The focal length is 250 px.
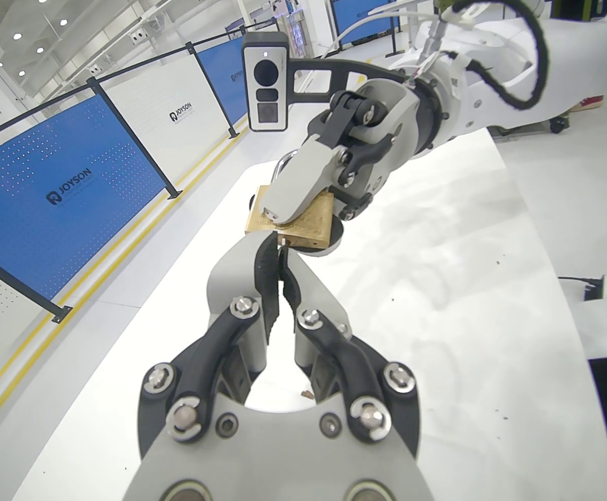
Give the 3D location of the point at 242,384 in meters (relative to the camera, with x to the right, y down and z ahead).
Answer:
(-0.022, 0.048, 0.084)

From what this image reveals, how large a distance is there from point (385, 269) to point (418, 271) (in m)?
0.040

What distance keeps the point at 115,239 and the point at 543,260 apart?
8.389 ft

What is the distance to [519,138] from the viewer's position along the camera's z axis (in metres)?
1.474

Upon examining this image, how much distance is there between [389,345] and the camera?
0.261 meters

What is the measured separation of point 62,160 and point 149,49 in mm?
3681

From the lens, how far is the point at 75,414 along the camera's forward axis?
0.301 m

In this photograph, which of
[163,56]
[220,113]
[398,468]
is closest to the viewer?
[398,468]

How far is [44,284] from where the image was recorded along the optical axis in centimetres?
150.1

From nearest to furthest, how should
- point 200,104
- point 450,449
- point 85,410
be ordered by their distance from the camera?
point 450,449 → point 85,410 → point 200,104

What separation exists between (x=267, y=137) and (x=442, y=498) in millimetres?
3214

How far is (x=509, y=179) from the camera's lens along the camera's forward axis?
14.88 inches

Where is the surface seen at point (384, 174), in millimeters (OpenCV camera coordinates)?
(60, -56, 184)

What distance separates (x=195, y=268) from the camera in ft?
1.501

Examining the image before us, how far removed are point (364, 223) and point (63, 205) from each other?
224.6 cm

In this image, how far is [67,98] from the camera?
1663 millimetres

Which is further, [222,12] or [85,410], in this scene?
[222,12]

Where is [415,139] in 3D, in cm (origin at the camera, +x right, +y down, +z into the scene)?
(7.7, -7.6, 17.0)

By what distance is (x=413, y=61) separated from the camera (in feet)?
0.623

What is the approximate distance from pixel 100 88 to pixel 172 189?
1006 mm

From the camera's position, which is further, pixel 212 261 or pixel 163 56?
pixel 163 56

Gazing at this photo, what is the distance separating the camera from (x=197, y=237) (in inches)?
21.07

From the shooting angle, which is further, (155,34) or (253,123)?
(155,34)
